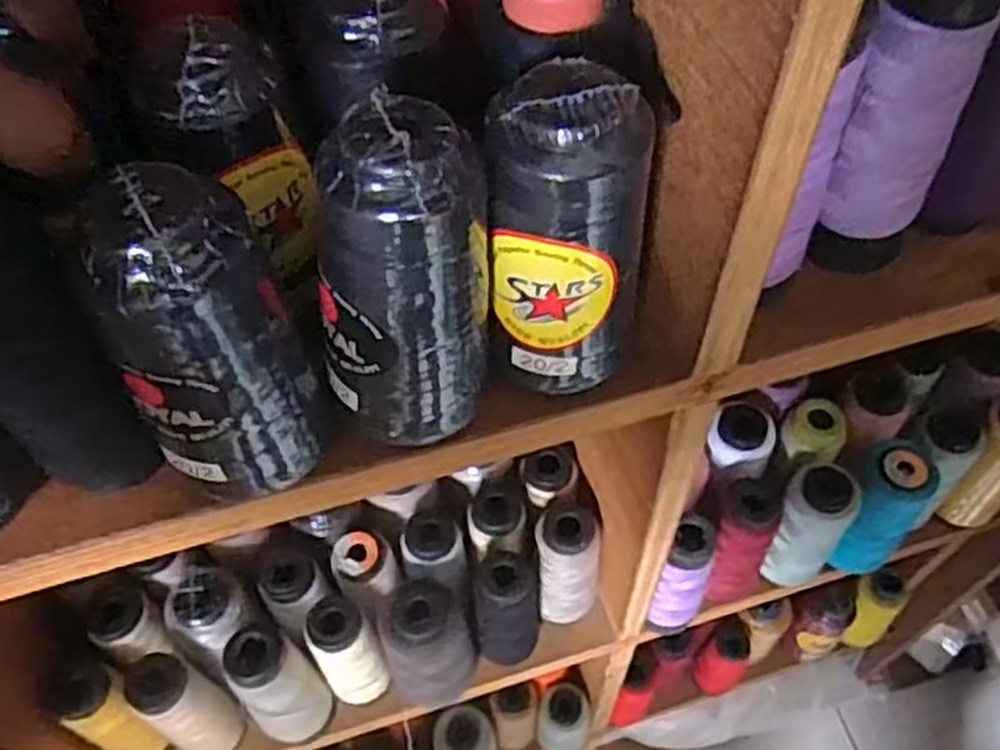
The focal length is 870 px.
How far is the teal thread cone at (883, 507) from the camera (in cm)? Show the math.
Endpoints: (911, 440), (864, 574)
Physical span ≈ 9.2 cm
Apparent span = √((911 − 864)² + (574 − 440)²) = 142 px
Distance = focal length × physical span ÷ apparent span = 870 × 9.2 ÷ 142 = 56.4 cm
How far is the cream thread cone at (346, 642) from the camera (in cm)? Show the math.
Endpoints: (319, 601), (374, 701)
Physical span ≈ 6.9 cm
Apparent span = √((374 − 319)² + (701 − 601)²) = 114 px
Distance = focal length × physical span ÷ apparent span = 870 × 6.9 ÷ 114 = 52.7 cm
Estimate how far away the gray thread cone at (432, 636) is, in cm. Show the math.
Endpoints: (426, 578), (426, 707)
Physical span ≈ 7.8 cm
Apparent span = 707 − 578 = 129 px
Distance = focal length × physical span ÷ apparent span = 870 × 7.8 ÷ 129 = 52.6 cm
